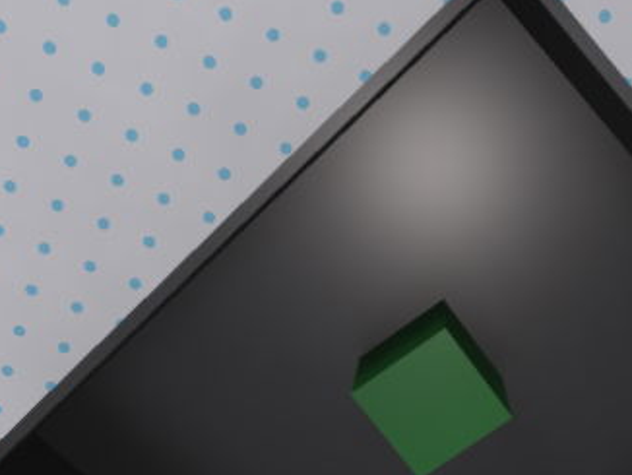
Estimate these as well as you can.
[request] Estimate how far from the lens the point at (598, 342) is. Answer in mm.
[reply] Maybe 265 millimetres.
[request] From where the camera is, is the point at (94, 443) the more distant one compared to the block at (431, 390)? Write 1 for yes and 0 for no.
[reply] 1
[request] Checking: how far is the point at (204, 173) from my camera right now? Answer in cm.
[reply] Maybe 27.5 centimetres.
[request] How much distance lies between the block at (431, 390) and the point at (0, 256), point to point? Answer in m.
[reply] approx 0.144 metres
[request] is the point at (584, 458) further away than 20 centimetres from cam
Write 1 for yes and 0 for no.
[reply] 1
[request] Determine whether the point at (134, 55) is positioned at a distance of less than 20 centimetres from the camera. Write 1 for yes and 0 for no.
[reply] 0
